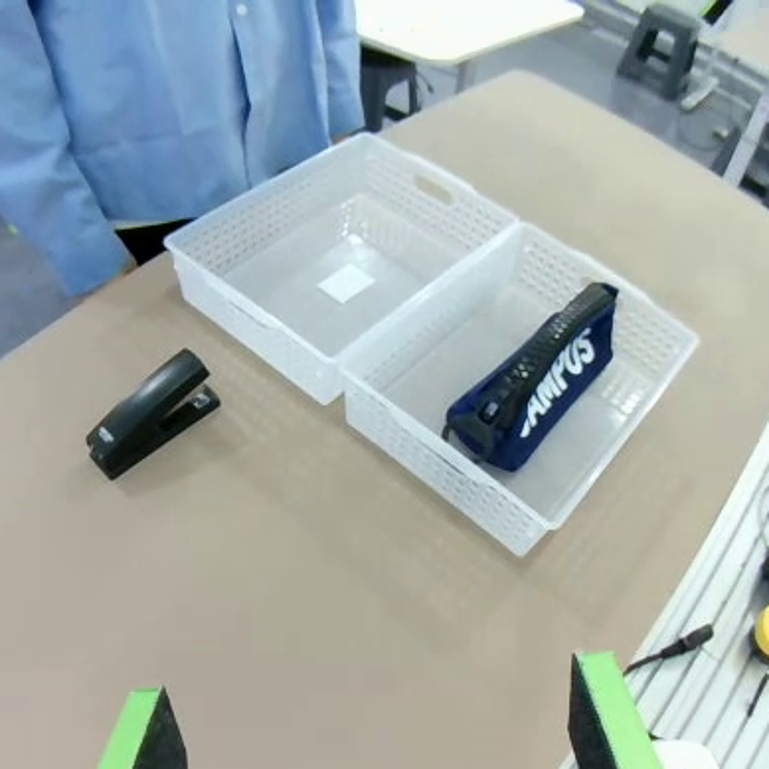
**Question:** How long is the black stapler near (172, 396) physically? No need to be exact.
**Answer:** about 12 cm

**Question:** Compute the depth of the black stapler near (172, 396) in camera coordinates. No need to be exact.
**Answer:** about 57 cm

